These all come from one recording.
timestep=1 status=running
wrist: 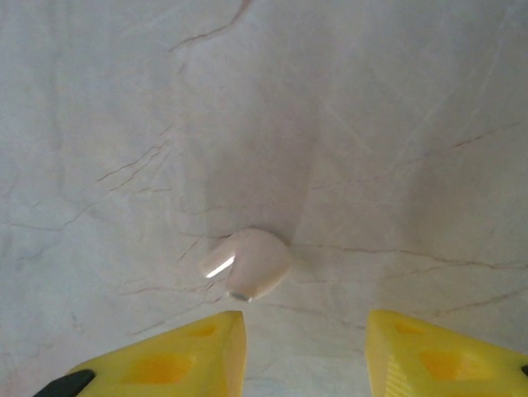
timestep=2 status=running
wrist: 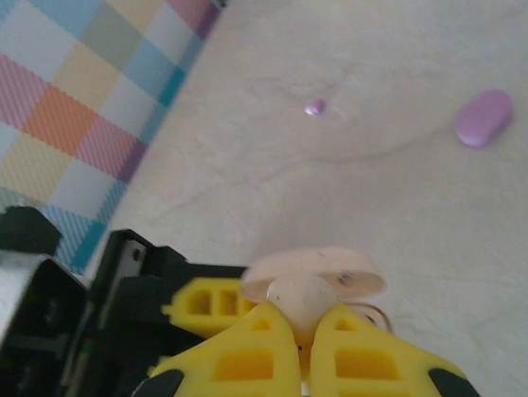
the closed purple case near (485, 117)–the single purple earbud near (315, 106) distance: 8.4 in
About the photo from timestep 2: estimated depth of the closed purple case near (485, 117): 14.3 in
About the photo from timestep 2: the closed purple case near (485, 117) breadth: 1.7 in
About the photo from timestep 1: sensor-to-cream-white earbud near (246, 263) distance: 3.9 in
